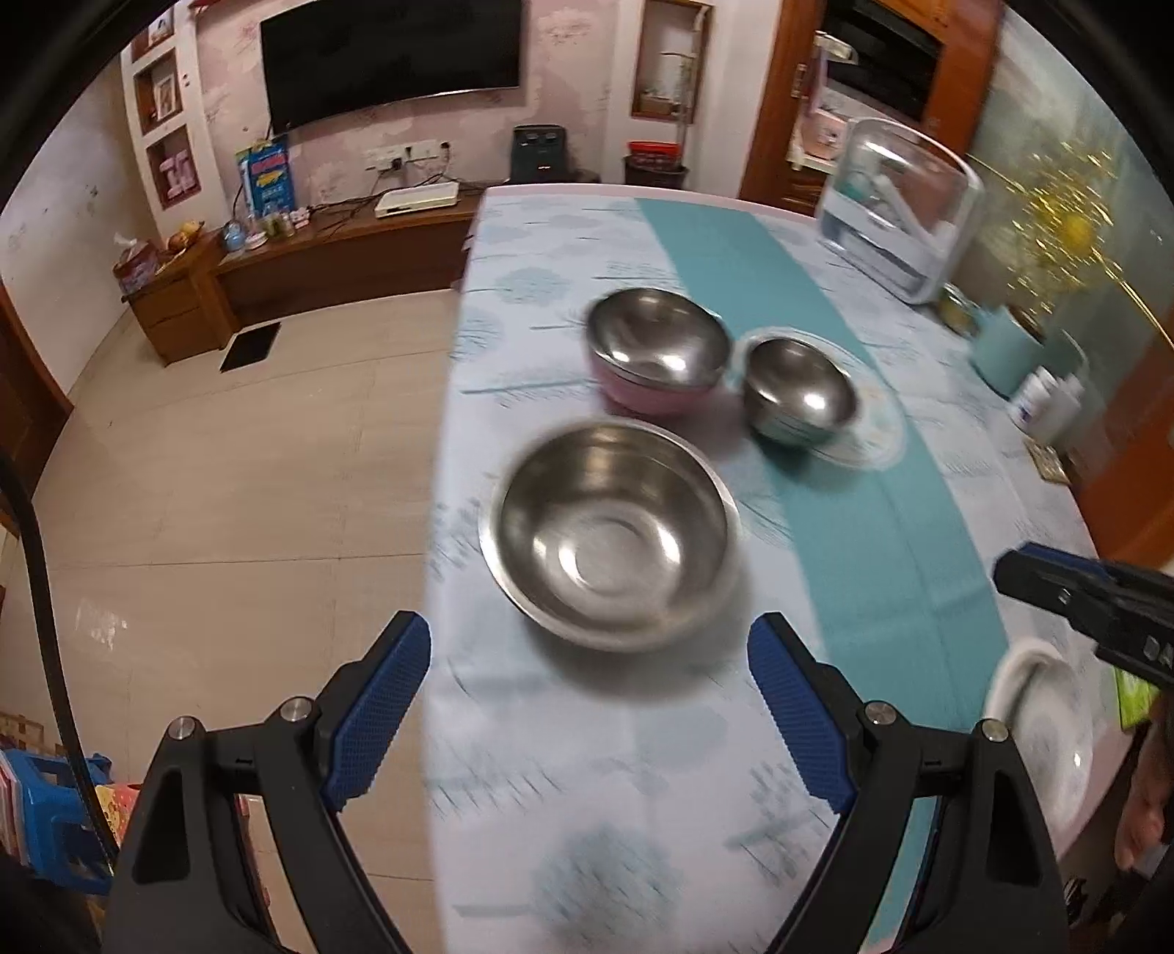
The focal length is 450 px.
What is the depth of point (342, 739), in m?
0.064
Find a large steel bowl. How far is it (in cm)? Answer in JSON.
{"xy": [608, 535], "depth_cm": 30.2}
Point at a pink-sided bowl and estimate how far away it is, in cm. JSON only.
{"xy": [656, 348], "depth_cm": 36.6}
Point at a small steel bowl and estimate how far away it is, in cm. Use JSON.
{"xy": [799, 392], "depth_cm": 35.8}
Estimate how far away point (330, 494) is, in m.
1.142
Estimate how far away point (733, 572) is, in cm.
24.3
